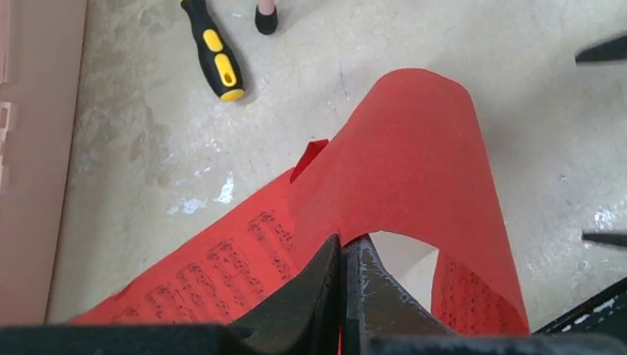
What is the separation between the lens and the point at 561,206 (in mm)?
365

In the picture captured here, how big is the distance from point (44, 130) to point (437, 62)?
0.336 meters

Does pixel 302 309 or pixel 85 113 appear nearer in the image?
pixel 302 309

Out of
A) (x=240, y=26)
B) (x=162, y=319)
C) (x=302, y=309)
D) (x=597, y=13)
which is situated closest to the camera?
(x=302, y=309)

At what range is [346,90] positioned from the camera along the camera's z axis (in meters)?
0.403

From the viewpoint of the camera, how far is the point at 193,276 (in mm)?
443

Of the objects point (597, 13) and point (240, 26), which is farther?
point (240, 26)

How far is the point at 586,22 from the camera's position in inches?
13.88

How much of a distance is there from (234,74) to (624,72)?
328 mm

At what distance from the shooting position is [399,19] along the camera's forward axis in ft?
1.276

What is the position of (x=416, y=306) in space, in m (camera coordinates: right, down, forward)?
(0.021, 0.026, 0.092)

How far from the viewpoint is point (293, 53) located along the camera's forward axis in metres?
0.412

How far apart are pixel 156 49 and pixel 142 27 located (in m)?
0.025

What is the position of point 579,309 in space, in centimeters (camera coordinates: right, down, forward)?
(22.4, 11.2, 36.4)

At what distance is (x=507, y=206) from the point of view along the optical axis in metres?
0.375

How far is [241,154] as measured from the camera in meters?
0.427

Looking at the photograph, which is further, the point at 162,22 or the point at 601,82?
the point at 162,22

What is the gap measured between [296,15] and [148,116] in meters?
0.167

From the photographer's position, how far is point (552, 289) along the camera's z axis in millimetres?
370

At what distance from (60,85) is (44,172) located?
77mm

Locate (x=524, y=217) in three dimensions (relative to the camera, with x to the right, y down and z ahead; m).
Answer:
(0.180, 0.034, 0.372)

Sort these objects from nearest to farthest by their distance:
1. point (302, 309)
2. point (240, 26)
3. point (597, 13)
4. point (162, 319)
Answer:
1. point (302, 309)
2. point (597, 13)
3. point (240, 26)
4. point (162, 319)

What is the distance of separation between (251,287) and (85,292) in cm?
16.5
